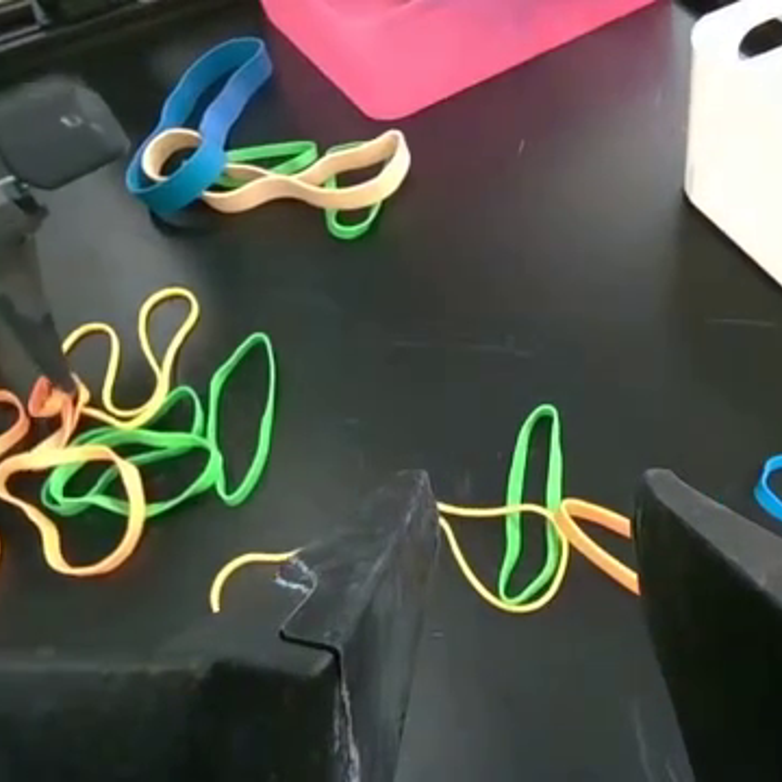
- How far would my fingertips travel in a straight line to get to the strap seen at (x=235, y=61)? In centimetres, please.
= 43.3
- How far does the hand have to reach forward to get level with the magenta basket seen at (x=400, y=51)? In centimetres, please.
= 31.8
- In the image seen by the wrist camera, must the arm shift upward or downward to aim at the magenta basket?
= up
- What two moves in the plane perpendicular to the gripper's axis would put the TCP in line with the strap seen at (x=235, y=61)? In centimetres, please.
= left by 16.4; up by 9.1
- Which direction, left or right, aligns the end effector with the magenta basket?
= left
